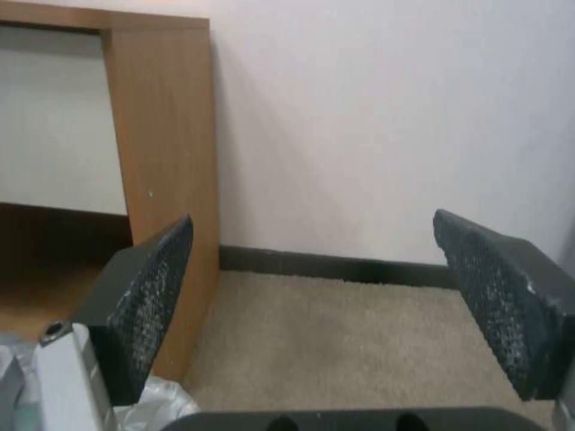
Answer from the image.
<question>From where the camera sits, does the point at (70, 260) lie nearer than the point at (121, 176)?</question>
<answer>no</answer>
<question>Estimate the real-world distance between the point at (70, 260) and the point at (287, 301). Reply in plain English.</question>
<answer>The segment joining the point at (70, 260) and the point at (287, 301) has a length of 48.8cm.</answer>
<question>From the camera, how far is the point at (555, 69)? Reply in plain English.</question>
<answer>Relative to the camera, the point at (555, 69) sits at a depth of 57.2cm.</answer>
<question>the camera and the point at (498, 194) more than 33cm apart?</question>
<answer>yes</answer>
